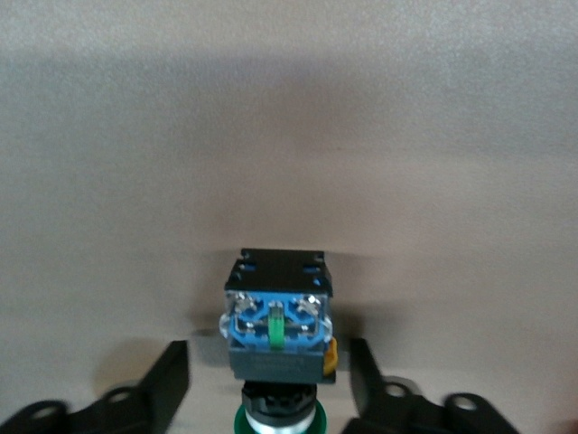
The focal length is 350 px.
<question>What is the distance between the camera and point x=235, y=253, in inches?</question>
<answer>The camera is 5 in from point x=235, y=253.</answer>
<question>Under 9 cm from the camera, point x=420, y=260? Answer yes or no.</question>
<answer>No</answer>
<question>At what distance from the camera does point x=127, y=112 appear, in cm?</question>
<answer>Roughly 12 cm from the viewpoint.</answer>
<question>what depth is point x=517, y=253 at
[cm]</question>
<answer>Point x=517, y=253 sits about 13 cm away.</answer>
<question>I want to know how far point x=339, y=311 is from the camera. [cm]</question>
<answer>The camera is 15 cm from point x=339, y=311.</answer>
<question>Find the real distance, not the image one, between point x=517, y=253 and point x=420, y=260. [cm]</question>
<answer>The distance is about 4 cm.</answer>
